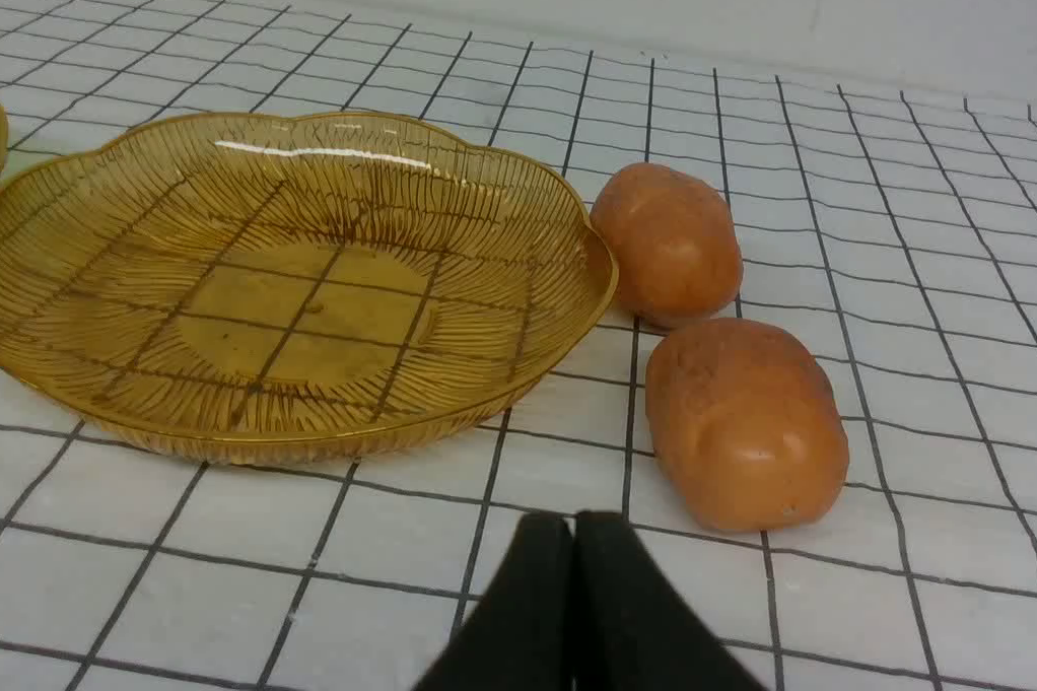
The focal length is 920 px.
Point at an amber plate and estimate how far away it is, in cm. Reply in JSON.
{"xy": [286, 288], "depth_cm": 41.4}
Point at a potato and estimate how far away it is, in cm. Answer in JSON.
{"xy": [747, 430], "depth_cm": 29.5}
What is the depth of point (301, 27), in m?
0.709
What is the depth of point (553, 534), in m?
0.107
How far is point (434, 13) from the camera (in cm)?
75.9
